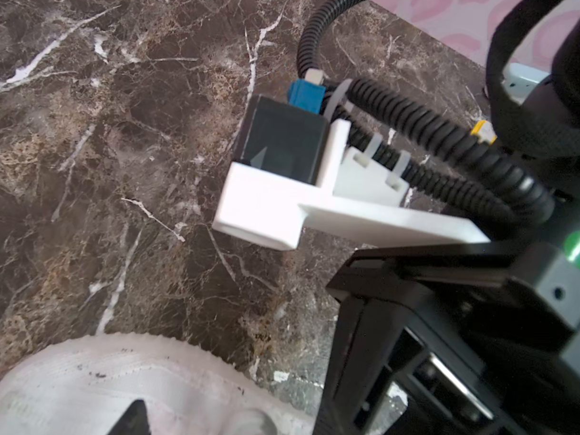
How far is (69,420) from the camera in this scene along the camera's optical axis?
0.137 metres

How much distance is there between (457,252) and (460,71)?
1.496 feet

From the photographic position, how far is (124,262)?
20.4cm

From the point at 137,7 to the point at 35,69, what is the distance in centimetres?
12.1

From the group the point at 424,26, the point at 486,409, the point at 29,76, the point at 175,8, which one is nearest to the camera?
the point at 486,409

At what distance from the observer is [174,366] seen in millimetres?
168

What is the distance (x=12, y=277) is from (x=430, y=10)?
611mm

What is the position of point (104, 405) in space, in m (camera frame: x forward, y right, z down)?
(0.146, -0.095, 0.090)

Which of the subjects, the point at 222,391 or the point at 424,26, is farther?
the point at 424,26

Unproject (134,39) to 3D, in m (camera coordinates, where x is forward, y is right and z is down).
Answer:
(0.287, -0.146, -0.156)

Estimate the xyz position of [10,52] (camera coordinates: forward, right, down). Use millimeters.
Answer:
(229, -226, -126)

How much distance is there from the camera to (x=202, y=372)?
175 mm

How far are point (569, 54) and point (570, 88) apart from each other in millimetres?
12

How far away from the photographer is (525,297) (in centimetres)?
9.7

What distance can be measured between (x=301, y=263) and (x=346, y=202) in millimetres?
156

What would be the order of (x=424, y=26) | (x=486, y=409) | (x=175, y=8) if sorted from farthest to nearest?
(x=424, y=26), (x=175, y=8), (x=486, y=409)

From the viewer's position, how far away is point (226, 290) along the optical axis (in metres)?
0.228

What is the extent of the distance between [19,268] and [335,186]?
196mm

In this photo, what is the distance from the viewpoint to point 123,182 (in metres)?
0.227

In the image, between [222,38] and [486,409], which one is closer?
[486,409]

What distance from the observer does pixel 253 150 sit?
0.366 ft

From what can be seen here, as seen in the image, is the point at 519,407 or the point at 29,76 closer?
the point at 519,407

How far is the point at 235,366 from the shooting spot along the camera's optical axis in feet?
0.689
